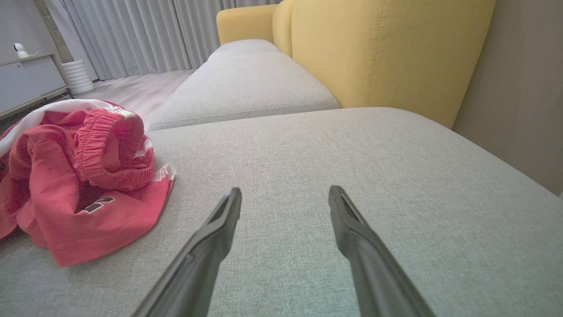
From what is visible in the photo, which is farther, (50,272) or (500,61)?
(500,61)

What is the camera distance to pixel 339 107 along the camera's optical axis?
63.9cm

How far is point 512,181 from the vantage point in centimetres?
23.7

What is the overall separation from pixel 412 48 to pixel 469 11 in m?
0.141

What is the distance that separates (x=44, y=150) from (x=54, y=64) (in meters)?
3.197

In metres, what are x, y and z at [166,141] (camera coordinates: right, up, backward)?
(-0.185, 0.055, -0.345)

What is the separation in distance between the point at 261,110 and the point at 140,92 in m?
2.452

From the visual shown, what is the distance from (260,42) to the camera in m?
2.045

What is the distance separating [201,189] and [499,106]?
69.1cm

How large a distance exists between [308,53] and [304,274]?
106.6cm

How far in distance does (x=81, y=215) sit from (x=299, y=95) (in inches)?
22.19

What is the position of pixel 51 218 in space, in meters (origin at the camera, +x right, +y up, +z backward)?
(-0.169, -0.031, -0.151)

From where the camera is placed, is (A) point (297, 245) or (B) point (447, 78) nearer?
(A) point (297, 245)

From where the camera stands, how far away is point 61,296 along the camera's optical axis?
15.4cm

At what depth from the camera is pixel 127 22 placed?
293.4cm

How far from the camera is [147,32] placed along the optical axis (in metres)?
3.022

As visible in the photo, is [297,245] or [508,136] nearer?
[297,245]

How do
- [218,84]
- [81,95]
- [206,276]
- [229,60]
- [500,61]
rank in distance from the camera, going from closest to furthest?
1. [206,276]
2. [500,61]
3. [218,84]
4. [229,60]
5. [81,95]

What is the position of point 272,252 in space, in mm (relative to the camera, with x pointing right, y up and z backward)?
(-8, -62, -176)

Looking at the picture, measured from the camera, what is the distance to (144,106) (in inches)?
73.76

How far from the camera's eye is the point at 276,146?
0.304m

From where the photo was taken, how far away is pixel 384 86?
530 millimetres

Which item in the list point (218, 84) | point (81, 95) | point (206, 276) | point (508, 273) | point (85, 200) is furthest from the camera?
point (81, 95)
